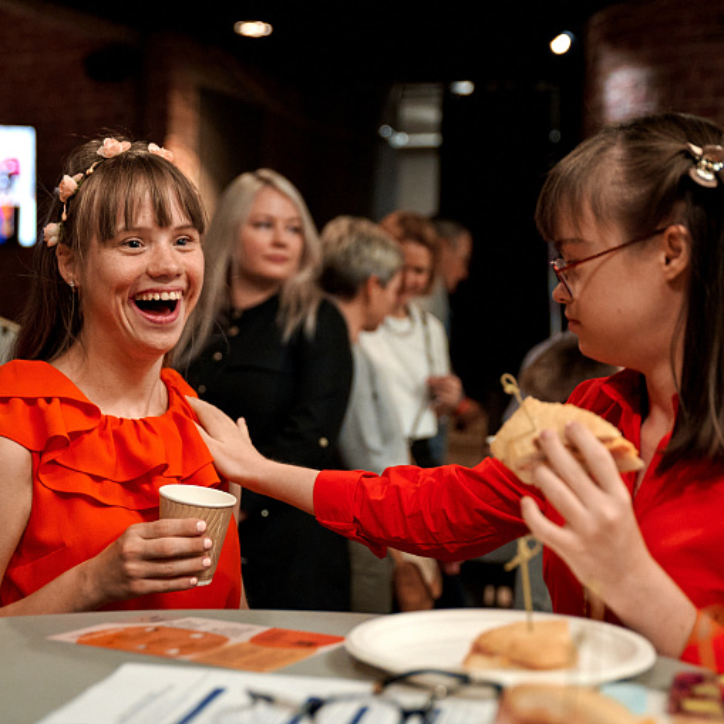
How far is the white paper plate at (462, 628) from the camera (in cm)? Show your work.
Edge pixels: (345, 638), (657, 655)
Real span ≈ 35.8 cm
Apparent span = √((657 − 345)² + (655 − 638)²) = 312 px
Focal length ≈ 870 px
Depth = focal length × real span ÷ apparent span = 870 × 35.8 ÷ 312 = 99.8 cm
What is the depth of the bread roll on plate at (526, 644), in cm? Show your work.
Edge pixels: (470, 649), (576, 649)
Real span ≈ 11.2 cm
Apparent span = 576 − 470 = 106 px
Depth = focal length × real span ÷ apparent span = 870 × 11.2 ÷ 106 = 91.9 cm
